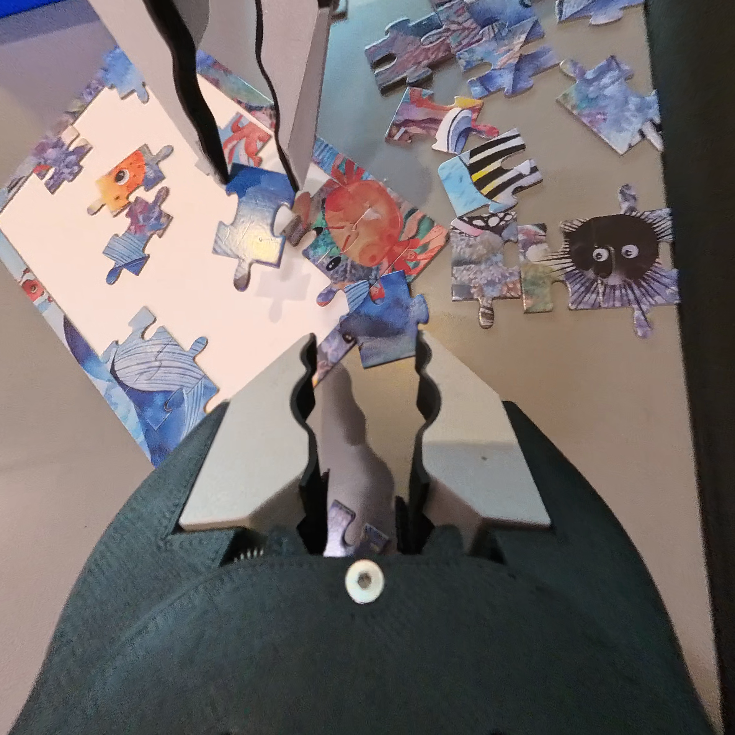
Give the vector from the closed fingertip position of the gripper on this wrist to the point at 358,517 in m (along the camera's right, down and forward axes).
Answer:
(-0.005, 0.093, 0.009)

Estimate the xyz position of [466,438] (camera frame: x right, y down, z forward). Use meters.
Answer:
(0.026, 0.018, 0.080)

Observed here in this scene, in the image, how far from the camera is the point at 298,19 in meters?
0.098

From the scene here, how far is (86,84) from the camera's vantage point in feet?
0.793

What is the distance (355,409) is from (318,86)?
139mm

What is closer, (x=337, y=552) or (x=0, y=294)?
(x=337, y=552)

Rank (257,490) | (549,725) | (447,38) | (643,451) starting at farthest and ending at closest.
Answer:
(447,38)
(643,451)
(257,490)
(549,725)

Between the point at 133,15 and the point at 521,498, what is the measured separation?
18.2 centimetres

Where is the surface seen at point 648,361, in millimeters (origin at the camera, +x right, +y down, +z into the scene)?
(130, -3, 143)

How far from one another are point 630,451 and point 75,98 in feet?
1.445

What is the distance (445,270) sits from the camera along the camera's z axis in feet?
0.552

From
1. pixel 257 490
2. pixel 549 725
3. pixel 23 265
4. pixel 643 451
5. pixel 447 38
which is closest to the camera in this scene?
pixel 549 725

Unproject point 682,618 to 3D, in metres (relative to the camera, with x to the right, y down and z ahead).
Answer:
(0.131, 0.105, 0.128)

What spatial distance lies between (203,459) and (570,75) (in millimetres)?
252

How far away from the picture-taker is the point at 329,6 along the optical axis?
0.098m

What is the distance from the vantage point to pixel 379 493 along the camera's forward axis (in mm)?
160

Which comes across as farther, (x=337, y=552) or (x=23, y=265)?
(x=23, y=265)

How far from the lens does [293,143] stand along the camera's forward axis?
5.07 inches

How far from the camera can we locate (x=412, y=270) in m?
0.170

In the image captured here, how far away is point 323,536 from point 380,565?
127 millimetres

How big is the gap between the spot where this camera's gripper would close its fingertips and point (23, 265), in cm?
27.5

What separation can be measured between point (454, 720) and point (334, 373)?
144 millimetres

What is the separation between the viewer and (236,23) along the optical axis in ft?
0.718

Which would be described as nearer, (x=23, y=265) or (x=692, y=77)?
(x=692, y=77)

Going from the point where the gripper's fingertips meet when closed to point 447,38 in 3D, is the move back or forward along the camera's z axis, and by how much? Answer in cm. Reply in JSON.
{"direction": "forward", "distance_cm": 3.2}

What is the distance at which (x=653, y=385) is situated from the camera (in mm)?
141

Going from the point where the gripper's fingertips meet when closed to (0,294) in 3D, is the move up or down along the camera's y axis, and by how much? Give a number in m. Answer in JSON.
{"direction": "up", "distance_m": 0.039}
